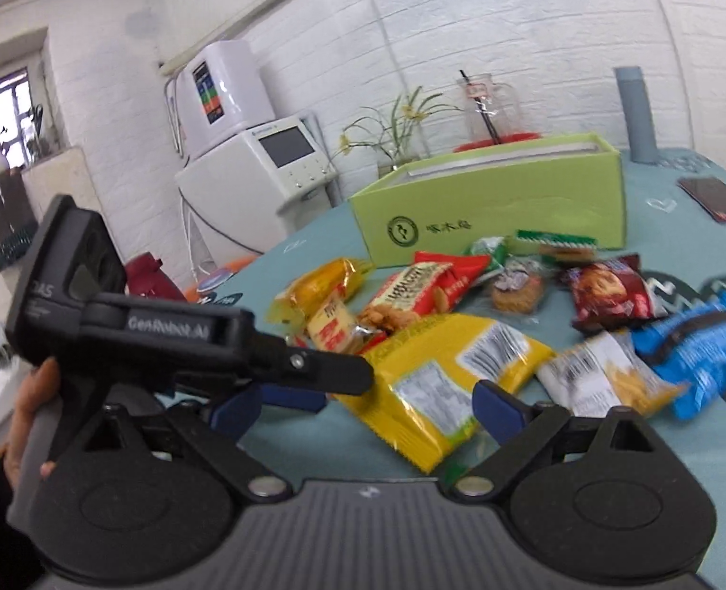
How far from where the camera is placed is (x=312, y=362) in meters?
0.14

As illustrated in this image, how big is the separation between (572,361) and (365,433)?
125 mm

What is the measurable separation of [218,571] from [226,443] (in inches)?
1.46

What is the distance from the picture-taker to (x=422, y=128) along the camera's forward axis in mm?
793

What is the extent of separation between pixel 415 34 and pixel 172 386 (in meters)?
0.86

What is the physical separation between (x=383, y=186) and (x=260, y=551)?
429 millimetres

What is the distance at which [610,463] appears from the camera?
2.04 inches

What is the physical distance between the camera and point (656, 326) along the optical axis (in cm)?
15.1

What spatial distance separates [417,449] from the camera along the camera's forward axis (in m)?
0.14

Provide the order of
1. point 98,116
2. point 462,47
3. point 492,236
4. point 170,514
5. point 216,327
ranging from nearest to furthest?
point 170,514
point 216,327
point 492,236
point 462,47
point 98,116

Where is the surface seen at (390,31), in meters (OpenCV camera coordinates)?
(0.061, -0.642, 0.680)

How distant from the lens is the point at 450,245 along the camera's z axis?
1.135 feet

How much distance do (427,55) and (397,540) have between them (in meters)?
0.88

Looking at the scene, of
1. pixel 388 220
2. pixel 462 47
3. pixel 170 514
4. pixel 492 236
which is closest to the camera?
pixel 170 514

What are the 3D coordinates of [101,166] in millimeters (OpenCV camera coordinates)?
(-840, -413, 841)

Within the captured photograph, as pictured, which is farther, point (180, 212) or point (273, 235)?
point (180, 212)

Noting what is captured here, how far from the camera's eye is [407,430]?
0.15m

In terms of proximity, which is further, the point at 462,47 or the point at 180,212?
the point at 180,212

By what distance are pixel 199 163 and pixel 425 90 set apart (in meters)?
0.66

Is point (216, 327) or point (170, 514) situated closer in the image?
point (170, 514)

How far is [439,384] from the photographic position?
0.16 meters

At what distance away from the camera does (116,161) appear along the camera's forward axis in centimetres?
88.4

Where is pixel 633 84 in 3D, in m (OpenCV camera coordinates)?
(0.466, -0.370, 0.390)
